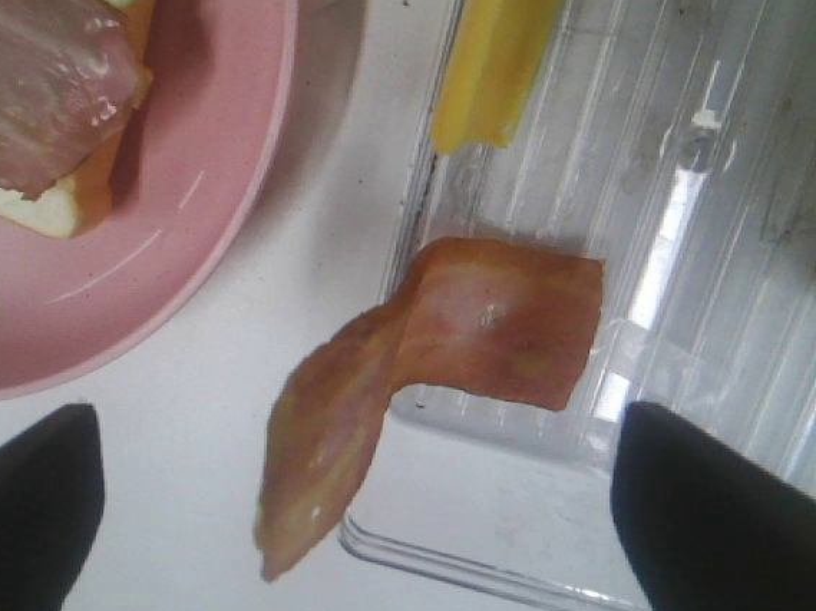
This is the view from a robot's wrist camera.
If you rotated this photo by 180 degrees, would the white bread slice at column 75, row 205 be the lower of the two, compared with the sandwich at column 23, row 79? no
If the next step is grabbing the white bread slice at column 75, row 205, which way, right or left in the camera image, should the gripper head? left
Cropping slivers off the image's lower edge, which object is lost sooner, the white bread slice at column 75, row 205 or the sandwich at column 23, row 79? the white bread slice
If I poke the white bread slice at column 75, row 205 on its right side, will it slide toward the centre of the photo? no
